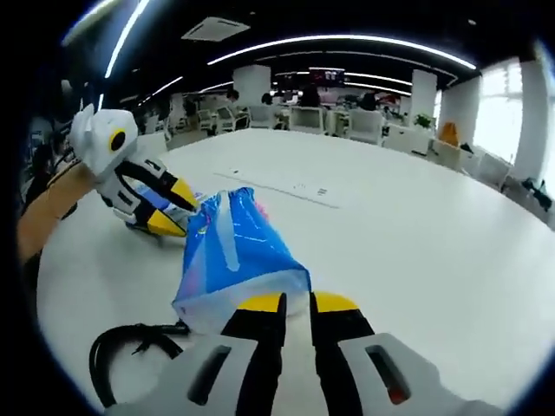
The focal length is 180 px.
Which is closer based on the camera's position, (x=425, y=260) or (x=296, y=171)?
(x=425, y=260)

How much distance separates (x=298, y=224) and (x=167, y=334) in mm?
205

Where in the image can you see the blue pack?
[234,260]

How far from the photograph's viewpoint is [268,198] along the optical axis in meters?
0.30

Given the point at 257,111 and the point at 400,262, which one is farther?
the point at 257,111

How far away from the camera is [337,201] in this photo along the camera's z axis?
0.30 meters

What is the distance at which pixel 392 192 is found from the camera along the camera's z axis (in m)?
0.34

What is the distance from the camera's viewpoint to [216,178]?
36.9cm

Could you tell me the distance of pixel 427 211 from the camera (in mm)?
282

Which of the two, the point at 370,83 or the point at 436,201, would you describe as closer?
the point at 436,201

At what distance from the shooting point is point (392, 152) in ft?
2.16

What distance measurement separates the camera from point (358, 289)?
6.29 inches

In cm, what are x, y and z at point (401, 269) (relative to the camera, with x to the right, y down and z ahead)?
(12.3, 6.8, 17.7)

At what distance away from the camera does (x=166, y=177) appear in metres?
0.20

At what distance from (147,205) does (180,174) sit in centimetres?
27.0

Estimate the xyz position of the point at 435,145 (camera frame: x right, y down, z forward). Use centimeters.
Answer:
(216.4, -99.9, 204.6)

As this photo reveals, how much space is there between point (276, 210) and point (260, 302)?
192 mm

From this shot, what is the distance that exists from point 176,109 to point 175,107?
9.6cm
